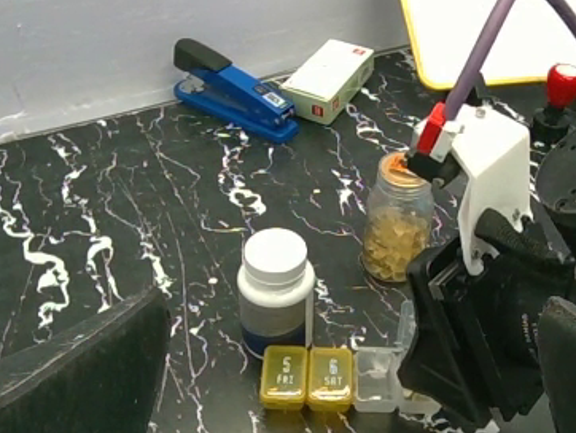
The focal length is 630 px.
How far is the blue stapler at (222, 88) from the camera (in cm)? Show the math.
True size ≈ 14.4 cm
Opposite edges: (174, 64), (296, 125)
Size in pixels = √((296 − 174)² + (125 − 64)²) = 136 px
Depth = focal length × true size ÷ size in pixels = 630 × 14.4 ÷ 136 = 66.7 cm
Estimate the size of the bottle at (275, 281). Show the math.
True size ≈ 7.6 cm
Opposite edges: (271, 230), (281, 344)
Size in pixels = √((281 − 271)² + (344 − 230)²) = 114 px
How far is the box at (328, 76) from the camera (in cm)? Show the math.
True size ≈ 6.1 cm
Opposite edges: (311, 58), (351, 99)
Size in pixels = √((351 − 311)² + (99 − 58)²) = 57 px
Depth = focal length × true size ÷ size in pixels = 630 × 6.1 ÷ 57 = 67.4 cm
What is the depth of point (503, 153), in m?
0.289
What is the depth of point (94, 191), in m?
0.548
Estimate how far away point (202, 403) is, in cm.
40.4
